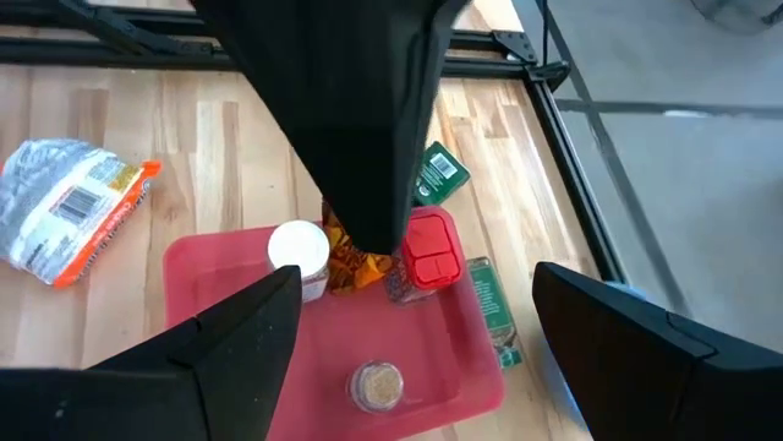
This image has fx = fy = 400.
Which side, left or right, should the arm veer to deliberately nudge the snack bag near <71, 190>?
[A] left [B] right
[A]
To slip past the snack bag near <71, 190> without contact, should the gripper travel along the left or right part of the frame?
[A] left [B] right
[B]
